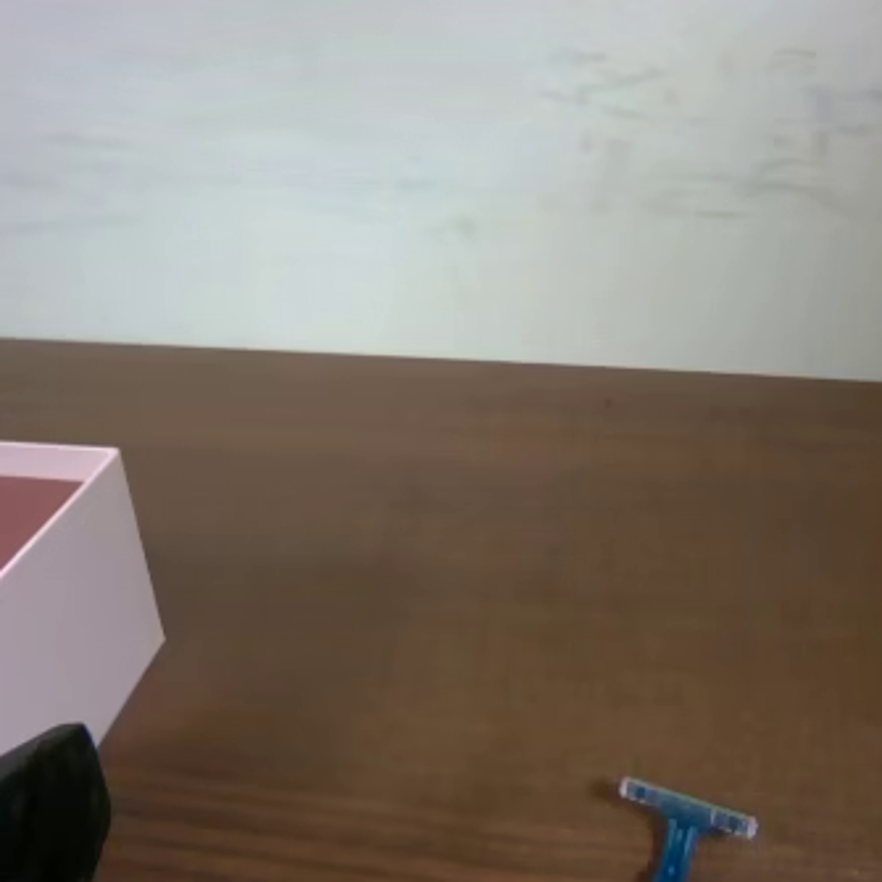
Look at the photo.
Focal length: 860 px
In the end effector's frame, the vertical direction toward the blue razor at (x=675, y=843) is down.
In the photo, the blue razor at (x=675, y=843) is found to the right of the gripper.
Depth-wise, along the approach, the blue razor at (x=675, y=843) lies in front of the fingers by 13.0 cm.
